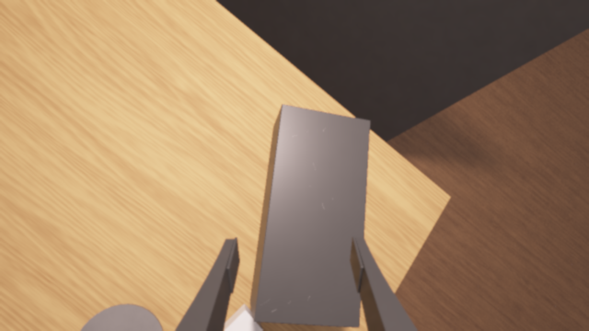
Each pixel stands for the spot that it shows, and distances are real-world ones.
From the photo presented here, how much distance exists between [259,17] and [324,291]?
94.2 cm

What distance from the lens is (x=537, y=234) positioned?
1.289 m

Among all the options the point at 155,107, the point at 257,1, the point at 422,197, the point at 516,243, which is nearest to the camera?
the point at 155,107

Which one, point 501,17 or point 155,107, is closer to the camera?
point 155,107

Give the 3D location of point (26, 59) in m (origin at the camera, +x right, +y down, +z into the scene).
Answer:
(-0.333, -0.132, 0.360)

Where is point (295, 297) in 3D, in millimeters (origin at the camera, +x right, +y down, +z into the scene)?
(1, 132, 290)

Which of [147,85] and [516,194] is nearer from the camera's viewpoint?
[147,85]

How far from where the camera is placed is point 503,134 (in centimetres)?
136.7

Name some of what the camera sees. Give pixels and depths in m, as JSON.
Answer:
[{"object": "box", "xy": [311, 220], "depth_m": 0.309}, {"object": "cube", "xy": [242, 321], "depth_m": 0.322}]

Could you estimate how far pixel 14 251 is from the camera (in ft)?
1.042

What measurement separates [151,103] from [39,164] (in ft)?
0.468

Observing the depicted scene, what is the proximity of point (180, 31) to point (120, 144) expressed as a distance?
0.178 meters

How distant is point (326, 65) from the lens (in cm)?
95.6

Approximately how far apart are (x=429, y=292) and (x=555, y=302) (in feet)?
1.967

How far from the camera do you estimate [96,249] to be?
1.094 feet

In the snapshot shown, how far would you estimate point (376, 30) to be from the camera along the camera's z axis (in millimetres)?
724

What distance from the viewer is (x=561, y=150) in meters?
1.418

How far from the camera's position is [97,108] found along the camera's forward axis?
0.365 metres
